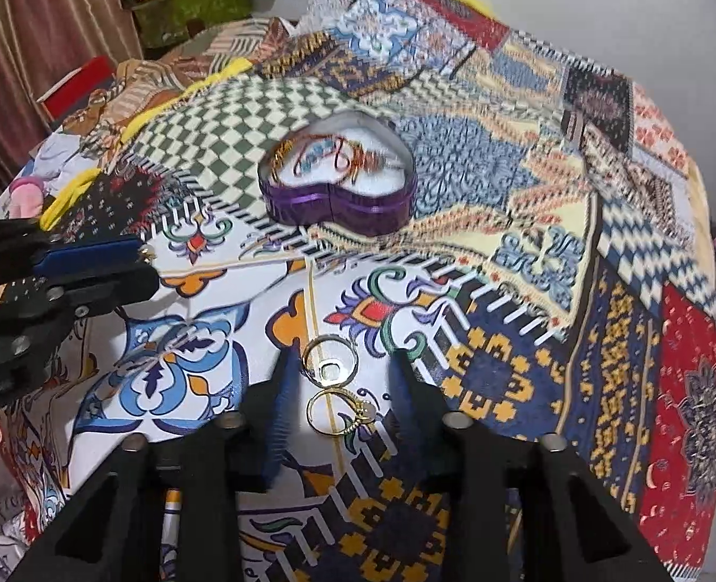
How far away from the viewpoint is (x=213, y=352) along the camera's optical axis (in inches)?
4.95

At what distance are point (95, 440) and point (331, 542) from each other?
0.101 meters

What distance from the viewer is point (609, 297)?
0.155 m

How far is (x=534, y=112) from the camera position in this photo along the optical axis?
271mm

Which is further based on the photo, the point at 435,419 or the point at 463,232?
the point at 463,232

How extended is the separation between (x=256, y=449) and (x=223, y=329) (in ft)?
0.264

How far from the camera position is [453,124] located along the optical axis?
9.68 inches

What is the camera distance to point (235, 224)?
20.7cm

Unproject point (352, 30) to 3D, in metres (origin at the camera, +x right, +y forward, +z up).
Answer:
(-0.002, 0.360, 0.372)

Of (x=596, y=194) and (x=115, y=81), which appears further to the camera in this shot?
(x=115, y=81)

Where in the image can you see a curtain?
(5,34)

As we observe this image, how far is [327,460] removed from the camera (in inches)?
4.14

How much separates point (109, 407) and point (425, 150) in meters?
0.256

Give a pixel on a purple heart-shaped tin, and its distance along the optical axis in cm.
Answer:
(307,208), 19.4 cm

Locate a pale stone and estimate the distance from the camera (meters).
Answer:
[366,411], 0.118 meters

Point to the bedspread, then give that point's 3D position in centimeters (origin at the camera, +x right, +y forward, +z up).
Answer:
[508,351], at (6.7, 13.3, -2.7)

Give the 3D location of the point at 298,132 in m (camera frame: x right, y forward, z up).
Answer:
(-0.041, 0.210, 0.112)

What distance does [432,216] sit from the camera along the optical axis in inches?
7.94

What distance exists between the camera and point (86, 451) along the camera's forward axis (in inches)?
3.46

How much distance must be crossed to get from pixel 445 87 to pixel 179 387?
1.442 feet

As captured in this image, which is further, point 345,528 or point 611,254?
point 611,254
